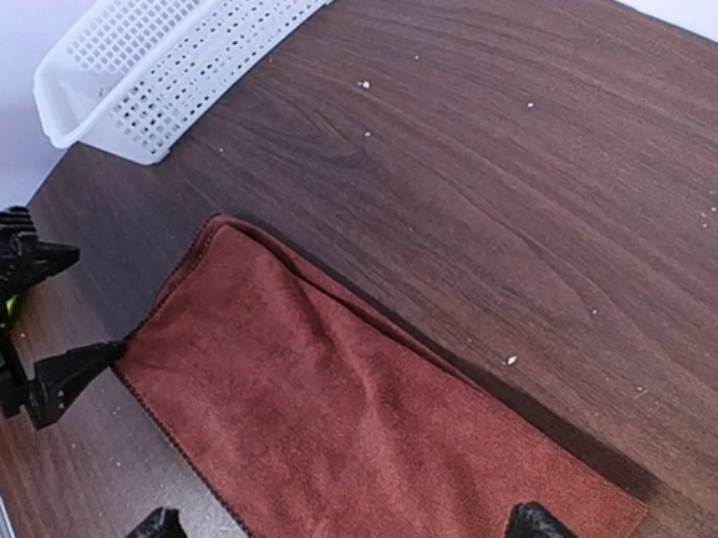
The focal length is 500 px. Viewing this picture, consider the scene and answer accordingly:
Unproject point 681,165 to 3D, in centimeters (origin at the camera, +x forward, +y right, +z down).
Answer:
(26.3, 20.2, -6.4)

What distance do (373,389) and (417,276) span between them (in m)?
0.078

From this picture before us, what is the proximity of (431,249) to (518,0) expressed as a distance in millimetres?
243

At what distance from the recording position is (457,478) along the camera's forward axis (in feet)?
0.762

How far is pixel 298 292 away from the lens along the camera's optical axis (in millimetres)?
316

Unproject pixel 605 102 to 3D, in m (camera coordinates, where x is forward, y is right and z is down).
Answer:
(0.301, 0.169, -0.113)

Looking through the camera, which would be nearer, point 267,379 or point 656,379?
point 656,379

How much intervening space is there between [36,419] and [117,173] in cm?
30.2

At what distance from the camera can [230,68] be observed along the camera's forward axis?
0.437 meters

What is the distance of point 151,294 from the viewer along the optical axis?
1.281 ft

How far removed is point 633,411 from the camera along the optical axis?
8.82 inches

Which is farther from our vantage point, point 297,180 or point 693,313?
point 297,180

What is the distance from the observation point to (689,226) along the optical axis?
24.8 centimetres

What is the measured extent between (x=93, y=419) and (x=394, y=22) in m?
0.433

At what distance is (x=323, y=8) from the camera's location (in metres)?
0.466

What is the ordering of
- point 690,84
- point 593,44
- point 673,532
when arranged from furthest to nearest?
point 593,44, point 690,84, point 673,532

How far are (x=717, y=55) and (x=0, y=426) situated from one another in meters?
0.727

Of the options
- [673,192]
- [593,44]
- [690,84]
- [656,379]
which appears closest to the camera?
[656,379]

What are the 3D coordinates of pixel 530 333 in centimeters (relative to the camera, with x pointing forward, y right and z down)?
(26.4, 9.4, 3.6)

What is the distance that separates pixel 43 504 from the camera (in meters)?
0.348

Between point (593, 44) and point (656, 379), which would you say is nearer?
point (656, 379)

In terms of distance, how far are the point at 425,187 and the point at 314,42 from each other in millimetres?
219

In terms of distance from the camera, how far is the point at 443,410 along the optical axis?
0.817ft
